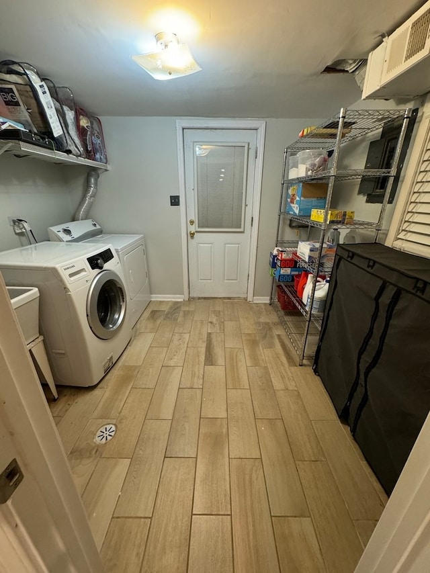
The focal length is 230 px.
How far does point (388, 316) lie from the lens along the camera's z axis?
3.43 ft

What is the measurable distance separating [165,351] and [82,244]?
116 cm

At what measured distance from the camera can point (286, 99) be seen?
1.89m

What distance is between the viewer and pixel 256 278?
289cm

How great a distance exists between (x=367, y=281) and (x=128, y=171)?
2499mm

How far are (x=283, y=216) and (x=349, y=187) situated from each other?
2.52 ft

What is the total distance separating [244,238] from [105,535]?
2604 millimetres

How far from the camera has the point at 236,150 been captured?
97.1 inches

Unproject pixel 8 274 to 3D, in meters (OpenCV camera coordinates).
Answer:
(-1.26, -0.07, 1.37)

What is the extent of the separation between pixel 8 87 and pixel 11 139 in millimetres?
333

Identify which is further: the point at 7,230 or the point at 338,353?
the point at 7,230

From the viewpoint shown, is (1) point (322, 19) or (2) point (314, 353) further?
(2) point (314, 353)

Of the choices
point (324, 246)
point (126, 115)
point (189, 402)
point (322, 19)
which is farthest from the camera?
point (126, 115)

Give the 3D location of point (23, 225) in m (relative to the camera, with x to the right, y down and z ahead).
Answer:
(-1.56, -0.50, 1.83)

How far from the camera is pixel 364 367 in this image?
3.92 ft

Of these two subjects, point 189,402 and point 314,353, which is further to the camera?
point 314,353

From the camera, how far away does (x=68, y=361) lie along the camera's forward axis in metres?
1.57

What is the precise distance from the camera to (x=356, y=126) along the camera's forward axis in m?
1.77

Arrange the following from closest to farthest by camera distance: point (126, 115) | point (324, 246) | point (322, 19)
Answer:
1. point (322, 19)
2. point (324, 246)
3. point (126, 115)

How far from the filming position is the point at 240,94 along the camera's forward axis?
1.81m

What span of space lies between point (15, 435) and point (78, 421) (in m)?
1.30

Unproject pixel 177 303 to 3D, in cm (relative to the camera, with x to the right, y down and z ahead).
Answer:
(-49, 22, 295)

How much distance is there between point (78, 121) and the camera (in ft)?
6.28
